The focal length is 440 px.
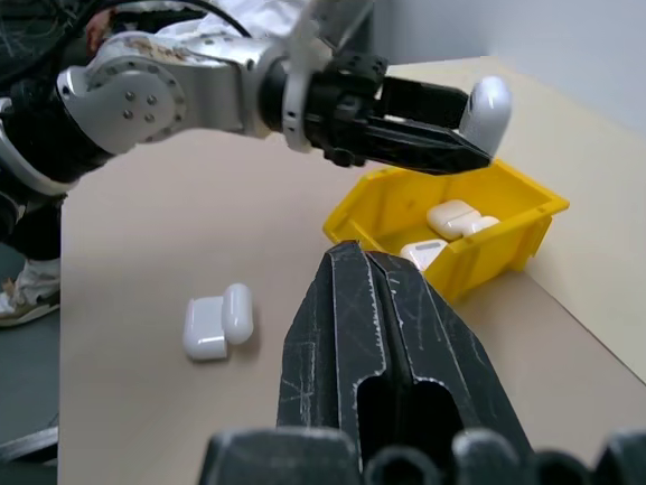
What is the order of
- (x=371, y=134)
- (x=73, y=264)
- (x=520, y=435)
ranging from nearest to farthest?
(x=520, y=435)
(x=371, y=134)
(x=73, y=264)

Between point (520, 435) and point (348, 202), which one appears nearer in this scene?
point (520, 435)

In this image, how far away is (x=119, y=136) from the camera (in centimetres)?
27.4

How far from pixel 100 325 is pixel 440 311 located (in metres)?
0.330

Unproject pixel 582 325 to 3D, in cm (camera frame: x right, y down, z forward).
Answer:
(21.3, 6.8, 36.0)

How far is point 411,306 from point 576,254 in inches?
16.78

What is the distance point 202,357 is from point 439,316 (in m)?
0.278

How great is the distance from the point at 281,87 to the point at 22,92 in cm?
15.2

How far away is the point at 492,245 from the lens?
34.4 cm

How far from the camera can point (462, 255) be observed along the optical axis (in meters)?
0.321

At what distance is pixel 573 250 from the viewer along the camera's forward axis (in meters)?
0.432

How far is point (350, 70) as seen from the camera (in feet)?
0.814

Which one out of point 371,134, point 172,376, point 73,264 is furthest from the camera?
point 73,264

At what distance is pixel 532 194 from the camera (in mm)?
389

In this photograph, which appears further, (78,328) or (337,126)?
(78,328)

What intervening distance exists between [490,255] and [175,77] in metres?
0.264

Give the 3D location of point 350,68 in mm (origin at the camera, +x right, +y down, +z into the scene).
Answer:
(16, -98, 249)

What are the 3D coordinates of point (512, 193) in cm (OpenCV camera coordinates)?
(17.4, -4.5, 40.5)

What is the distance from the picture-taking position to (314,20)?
0.236 metres

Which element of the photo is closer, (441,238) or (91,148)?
(91,148)

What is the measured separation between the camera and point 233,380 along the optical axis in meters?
0.307

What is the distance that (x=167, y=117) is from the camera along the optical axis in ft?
0.879

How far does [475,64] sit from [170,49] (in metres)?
0.732
